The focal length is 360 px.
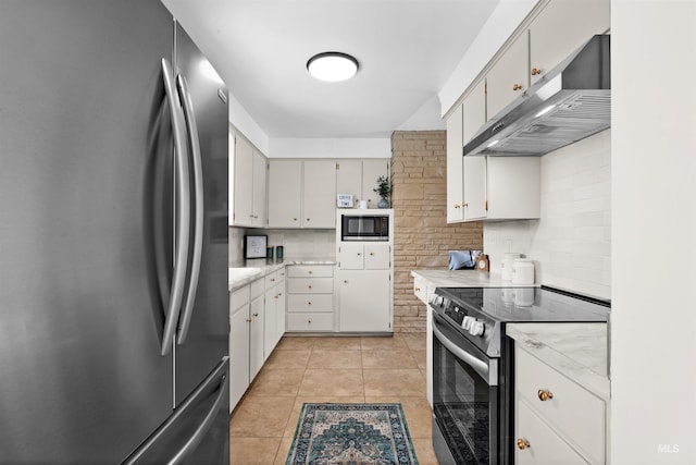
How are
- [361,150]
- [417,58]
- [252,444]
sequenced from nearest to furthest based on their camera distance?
1. [252,444]
2. [417,58]
3. [361,150]

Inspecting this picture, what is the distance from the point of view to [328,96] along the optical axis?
3.26 m

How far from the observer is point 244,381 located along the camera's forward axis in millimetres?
2535

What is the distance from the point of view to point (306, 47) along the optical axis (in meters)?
2.39

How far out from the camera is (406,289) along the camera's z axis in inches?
167

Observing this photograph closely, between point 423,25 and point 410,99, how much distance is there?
1200 mm

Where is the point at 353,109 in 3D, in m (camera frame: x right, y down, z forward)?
(0.06, -1.24, 3.61)

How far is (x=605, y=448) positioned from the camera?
736 millimetres

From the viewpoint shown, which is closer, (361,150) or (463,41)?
(463,41)

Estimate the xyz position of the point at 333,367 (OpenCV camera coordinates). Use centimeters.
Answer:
(-13, 123, 326)

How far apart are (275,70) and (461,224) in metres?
2.70

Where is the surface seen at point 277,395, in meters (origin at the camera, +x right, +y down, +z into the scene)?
(-0.52, 1.22, 2.68)

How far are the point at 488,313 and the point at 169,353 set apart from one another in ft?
3.36

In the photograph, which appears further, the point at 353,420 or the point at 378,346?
the point at 378,346

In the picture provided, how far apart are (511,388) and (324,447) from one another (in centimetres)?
130

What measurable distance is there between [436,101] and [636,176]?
331 cm

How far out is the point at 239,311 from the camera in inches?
95.6

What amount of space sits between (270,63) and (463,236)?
283cm

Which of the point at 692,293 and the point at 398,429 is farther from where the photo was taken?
the point at 398,429

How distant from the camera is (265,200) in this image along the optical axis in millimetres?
4543

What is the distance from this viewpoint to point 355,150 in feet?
15.2

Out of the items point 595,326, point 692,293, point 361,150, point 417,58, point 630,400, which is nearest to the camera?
point 692,293

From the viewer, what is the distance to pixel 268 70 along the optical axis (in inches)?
107
